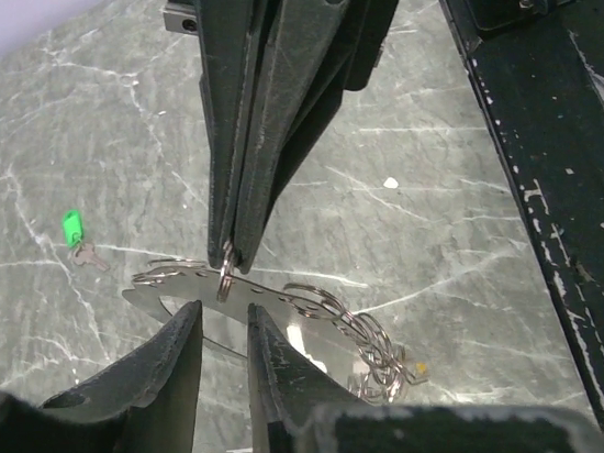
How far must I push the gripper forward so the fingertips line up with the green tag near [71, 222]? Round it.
26 cm.

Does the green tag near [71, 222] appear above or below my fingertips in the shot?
Above.

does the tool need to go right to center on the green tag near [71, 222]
No.

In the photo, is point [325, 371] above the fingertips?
No.

